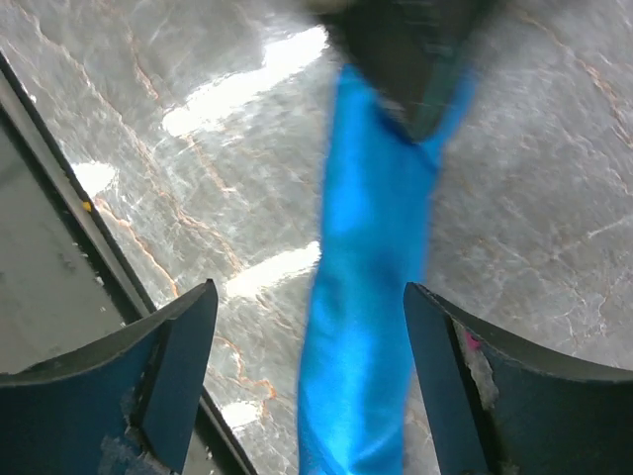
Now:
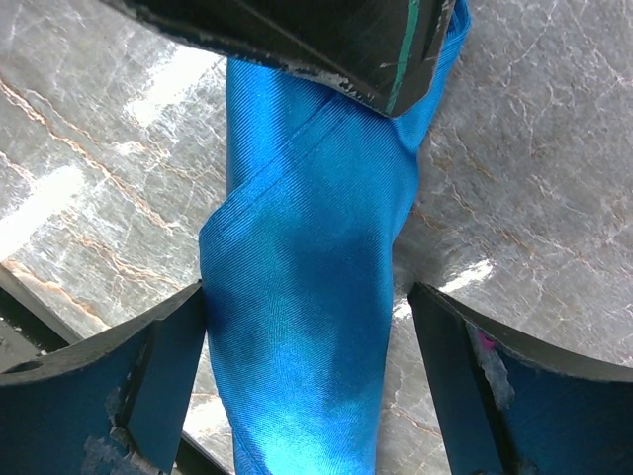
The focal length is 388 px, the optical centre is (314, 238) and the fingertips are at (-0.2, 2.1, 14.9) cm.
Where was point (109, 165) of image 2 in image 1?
[195, 137]
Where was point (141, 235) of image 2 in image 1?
[205, 193]
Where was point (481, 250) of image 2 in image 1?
[459, 249]
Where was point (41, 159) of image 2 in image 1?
[146, 123]
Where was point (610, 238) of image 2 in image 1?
[556, 255]
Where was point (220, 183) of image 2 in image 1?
[275, 163]
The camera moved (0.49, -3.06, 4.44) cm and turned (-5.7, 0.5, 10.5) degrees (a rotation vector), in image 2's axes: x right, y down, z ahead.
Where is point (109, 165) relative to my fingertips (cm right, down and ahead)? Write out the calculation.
Same point in image 1: (195, 137)
Lens distortion: small
Without the rotation = (195, 137) rotated by (5.7, -0.5, -10.5) degrees = (167, 119)
Disparity in x = 167 − 109 = 58 px
Pixels from centre = 167 − 314 = -147 px
Depth = (focal length × move right − pixels from centre × move ahead) ÷ disparity = (388 × 0.49 − (-147) × 4.44) ÷ 58 = (190.12 − (-652.68)) ÷ 58 = 842.8 ÷ 58 = 14.5 cm
Right of the camera = (x − centre x) × depth ÷ focal length = (109 − 314) × 14.5 ÷ 388 = -7.7 cm
Down from the camera = (y − centre y) × depth ÷ focal length = (165 − 238) × 14.5 ÷ 388 = -2.7 cm
Offset = (right, down, depth) − fingertips = (-7.7, -2.7, 14.5) − (-0.2, 2.1, 14.9) = (-7.5, -4.8, -0.4) cm
Between the fingers? no
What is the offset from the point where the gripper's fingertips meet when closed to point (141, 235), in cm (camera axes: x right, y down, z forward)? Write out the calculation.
Same point in image 1: (205, 193)
Lens distortion: small
Without the rotation = (205, 193) rotated by (5.7, -0.5, -10.5) degrees = (190, 175)
Disparity in y = 175 − 235 = -60 px
Pixels from centre = 175 − 238 = -63 px
Depth = (focal length × move down − pixels from centre × move ahead) ÷ disparity = (388 × (-3.06) − (-63) × 4.44) ÷ (-60) = (-1187.28 − (-279.72)) ÷ (-60) = -907.56 ÷ (-60) = 15.1 cm
Right of the camera = (x − centre x) × depth ÷ focal length = (141 − 314) × 15.1 ÷ 388 = -6.7 cm
Down from the camera = (y − centre y) × depth ÷ focal length = (235 − 238) × 15.1 ÷ 388 = -0.1 cm
Offset = (right, down, depth) − fingertips = (-6.7, -0.1, 15.1) − (-0.2, 2.1, 14.9) = (-6.5, -2.2, 0.2) cm
Between the fingers? no
